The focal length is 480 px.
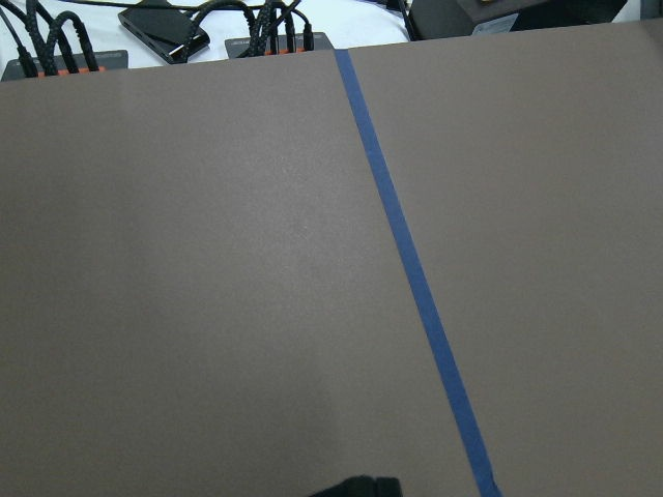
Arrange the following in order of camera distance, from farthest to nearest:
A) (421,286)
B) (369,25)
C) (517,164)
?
(369,25)
(517,164)
(421,286)

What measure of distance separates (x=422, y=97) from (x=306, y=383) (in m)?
0.198

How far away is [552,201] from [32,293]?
0.289 m

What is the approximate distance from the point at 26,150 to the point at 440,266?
235 mm

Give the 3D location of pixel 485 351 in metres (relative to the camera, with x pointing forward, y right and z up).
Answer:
(0.246, 0.078, -0.054)

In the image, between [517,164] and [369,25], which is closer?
[517,164]

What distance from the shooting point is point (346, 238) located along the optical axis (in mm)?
263

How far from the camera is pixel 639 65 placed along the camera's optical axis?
0.356 metres

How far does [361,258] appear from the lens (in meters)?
0.259

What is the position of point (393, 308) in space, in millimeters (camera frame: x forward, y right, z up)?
(249, 31, -32)

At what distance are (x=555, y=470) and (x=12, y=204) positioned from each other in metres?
0.300

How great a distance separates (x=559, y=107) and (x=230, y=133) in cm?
22.1

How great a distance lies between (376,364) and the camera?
23.6 cm

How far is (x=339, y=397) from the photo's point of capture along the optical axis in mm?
227

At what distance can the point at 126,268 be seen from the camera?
0.240m

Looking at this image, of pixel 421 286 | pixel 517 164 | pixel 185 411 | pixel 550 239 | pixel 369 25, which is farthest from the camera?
pixel 369 25

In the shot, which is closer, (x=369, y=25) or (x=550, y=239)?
(x=550, y=239)

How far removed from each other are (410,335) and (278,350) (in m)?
0.068

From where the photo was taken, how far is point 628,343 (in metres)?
0.259

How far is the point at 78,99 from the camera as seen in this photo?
0.279 meters

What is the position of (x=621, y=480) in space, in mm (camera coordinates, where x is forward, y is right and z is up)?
(228, 138, -112)

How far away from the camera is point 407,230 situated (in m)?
0.270

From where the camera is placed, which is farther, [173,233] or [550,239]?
[550,239]
